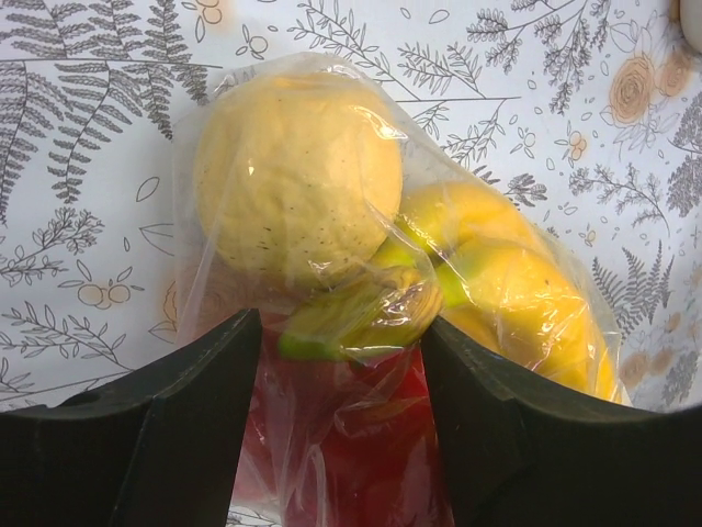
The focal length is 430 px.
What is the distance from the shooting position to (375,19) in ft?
0.614

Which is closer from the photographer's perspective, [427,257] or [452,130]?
[427,257]

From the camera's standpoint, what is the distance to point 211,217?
139 millimetres

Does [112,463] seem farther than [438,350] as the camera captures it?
No

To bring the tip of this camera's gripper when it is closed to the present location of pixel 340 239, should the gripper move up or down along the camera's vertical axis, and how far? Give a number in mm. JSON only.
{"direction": "up", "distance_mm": 27}

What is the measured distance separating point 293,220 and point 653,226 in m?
0.309

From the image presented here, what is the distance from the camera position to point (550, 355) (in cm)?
15.8

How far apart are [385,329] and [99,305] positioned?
12.5 cm

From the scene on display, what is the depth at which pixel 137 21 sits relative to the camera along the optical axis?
15.3 cm

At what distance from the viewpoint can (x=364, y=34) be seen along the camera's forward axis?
0.615ft

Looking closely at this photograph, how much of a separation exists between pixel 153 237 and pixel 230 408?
96 mm

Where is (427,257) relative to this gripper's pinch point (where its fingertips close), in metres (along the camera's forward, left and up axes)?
(0.000, -0.031, 0.022)

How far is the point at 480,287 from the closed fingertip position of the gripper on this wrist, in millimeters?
52

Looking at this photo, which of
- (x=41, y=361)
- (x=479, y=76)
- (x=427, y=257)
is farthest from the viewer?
(x=479, y=76)

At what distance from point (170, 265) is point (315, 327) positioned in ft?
0.284

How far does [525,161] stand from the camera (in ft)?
0.812

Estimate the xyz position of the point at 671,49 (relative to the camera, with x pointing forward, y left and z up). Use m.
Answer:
(0.268, -0.207, 0.137)

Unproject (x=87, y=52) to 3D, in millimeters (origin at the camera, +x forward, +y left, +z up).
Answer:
(150, 90, 76)

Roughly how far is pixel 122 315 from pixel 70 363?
2.9 cm

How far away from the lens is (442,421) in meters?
0.114

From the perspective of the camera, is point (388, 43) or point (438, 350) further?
point (388, 43)

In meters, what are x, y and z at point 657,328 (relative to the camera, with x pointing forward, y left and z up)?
(0.366, -0.271, -0.053)

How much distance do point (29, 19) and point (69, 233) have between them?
2.88 inches

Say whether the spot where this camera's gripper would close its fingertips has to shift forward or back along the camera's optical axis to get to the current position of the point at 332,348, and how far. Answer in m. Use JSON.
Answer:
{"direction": "back", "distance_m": 0.023}

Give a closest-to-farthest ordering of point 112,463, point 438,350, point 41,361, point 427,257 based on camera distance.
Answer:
point 112,463 < point 438,350 < point 427,257 < point 41,361

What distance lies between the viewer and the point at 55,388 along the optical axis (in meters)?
0.181

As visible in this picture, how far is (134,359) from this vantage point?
19.1cm
